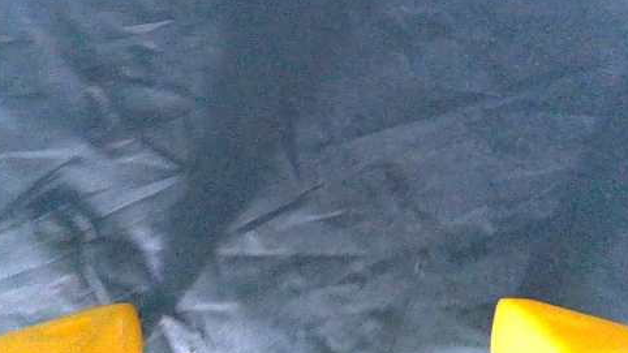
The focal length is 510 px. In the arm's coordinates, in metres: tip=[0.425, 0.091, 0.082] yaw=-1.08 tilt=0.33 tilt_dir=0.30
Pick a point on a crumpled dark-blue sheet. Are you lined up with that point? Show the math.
Crumpled dark-blue sheet: pixel (313, 86)
Spot straight below the gripper: (312, 323)
Offset right in the picture ≈ 0.001 m
Offset up in the picture ≈ 0.044 m
Picture right, in the arm's axes = (cos(yaw), sin(yaw)) = (cos(-1.08), sin(-1.08)) = (0.471, -0.882)
Picture up, in the arm's axes = (-sin(yaw), cos(yaw)) = (0.882, 0.471)
Move = offset right × picture right + offset up × picture up = 0.001 × (0.471, -0.882) + 0.044 × (0.882, 0.471) = (0.039, 0.020) m
Goal = tip + move = (0.425, 0.091) + (0.039, 0.020) = (0.464, 0.111) m
Length of the move = √(0.039² + 0.020²) = 0.044 m
Lined up (within 0.02 m)? 0.044 ≥ 0.02, so no
